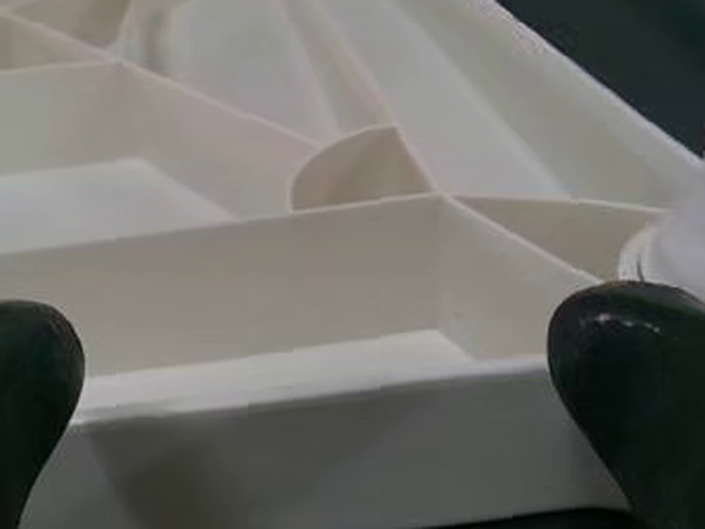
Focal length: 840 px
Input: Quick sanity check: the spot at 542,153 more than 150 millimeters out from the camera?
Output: yes
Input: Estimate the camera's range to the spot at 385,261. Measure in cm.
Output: 14.7 centimeters or so.
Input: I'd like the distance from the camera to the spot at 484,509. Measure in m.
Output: The spot at 484,509 sits about 0.123 meters away.
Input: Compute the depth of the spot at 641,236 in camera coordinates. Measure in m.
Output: Approximately 0.142 meters.
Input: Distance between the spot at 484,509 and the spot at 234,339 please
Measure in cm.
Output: My estimate is 5.1 centimeters.
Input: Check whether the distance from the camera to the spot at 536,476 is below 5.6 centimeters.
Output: no
